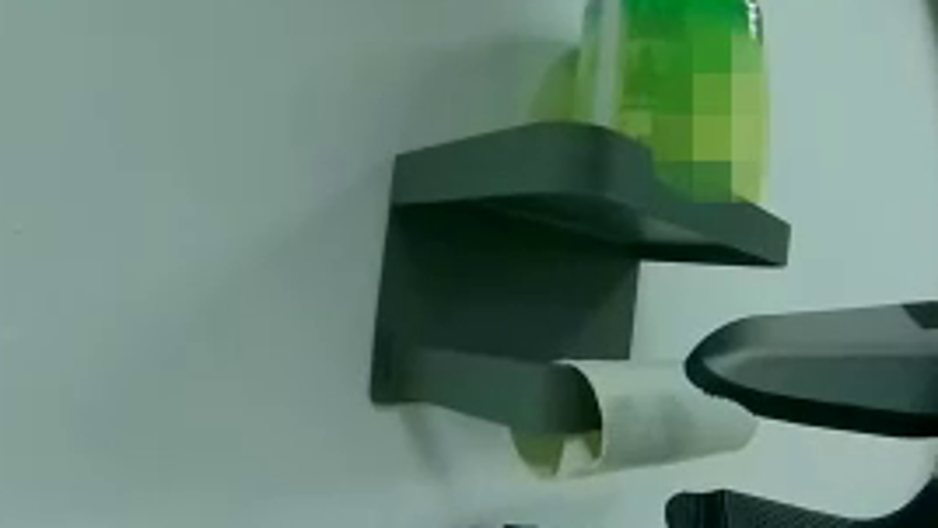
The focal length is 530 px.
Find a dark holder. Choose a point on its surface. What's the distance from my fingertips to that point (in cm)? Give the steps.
Where the fingertips would meet: at (544, 504), depth ≈ 11.0 cm
Dark holder: at (519, 236), depth ≈ 24.3 cm
Forward = object depth - fingertip depth = 24.3 - 11.0 = 13.3 cm
Right of the fingertips ≈ -0.3 cm
Down from the fingertips ≈ -6.6 cm
Straight-line distance = √(forward² + right² + down²) = √(13.3² + (-0.3)² + (-6.6)²) = 14.9 cm
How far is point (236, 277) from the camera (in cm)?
16.5
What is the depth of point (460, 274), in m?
0.222
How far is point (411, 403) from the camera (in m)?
0.210
